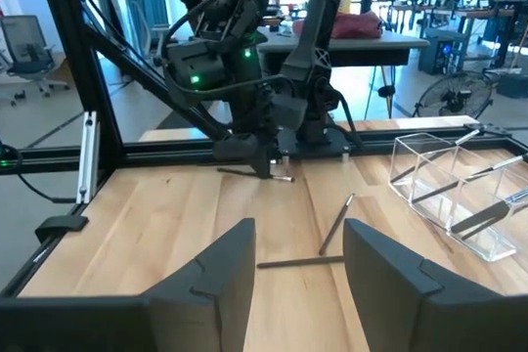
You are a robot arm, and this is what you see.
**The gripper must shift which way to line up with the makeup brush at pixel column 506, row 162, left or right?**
right

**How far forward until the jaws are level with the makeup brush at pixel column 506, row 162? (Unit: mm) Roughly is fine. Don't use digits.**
two hundred fifty-five millimetres

